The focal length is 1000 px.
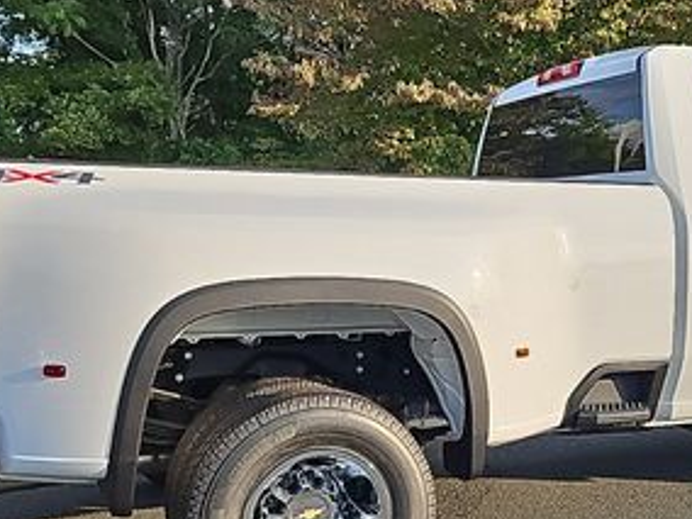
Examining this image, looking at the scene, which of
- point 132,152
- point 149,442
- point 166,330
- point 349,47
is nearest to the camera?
point 166,330

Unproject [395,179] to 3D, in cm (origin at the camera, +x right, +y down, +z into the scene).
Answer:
(18, -27, 348)

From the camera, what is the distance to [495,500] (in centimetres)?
468

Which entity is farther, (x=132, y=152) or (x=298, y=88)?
(x=132, y=152)

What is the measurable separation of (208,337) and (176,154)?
1469 centimetres

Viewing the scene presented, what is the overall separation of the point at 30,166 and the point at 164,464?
4.42 feet

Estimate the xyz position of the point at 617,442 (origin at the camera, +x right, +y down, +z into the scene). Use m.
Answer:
(1.58, 1.07, 5.66)

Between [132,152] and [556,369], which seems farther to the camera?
[132,152]

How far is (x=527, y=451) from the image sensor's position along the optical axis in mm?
5489

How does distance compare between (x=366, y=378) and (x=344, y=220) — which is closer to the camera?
(x=344, y=220)

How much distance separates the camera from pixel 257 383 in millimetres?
3588

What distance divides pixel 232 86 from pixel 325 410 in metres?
16.1

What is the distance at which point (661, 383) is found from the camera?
380 centimetres

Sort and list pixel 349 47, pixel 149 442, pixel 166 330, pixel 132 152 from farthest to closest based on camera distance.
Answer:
pixel 132 152 > pixel 349 47 > pixel 149 442 > pixel 166 330

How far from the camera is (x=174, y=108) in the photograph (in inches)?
690

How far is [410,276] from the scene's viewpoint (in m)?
3.34

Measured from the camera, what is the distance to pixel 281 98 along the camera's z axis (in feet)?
46.0

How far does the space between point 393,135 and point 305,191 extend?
826cm

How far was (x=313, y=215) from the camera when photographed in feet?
10.8

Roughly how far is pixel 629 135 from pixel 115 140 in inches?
569

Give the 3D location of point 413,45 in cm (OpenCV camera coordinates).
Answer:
(78, -239, 1143)

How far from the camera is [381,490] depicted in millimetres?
3398

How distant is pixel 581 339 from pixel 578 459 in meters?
1.91
